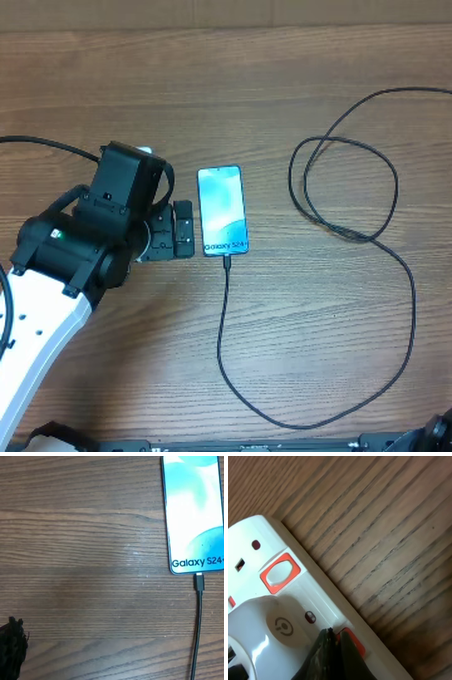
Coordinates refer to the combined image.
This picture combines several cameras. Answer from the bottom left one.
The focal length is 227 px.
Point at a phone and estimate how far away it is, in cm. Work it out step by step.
Location: (195, 512)
Opposite edges: (166, 513), (223, 508)
Size in pixels = √((223 − 166)² + (513 − 508)²) = 57 px
Real size ≈ 7.5 cm
Depth = focal length × real size ÷ size in pixels = 227 × 7.5 ÷ 57 = 29.9 cm
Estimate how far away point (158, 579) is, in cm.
29.1
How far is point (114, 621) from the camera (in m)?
0.285
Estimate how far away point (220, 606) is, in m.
0.297
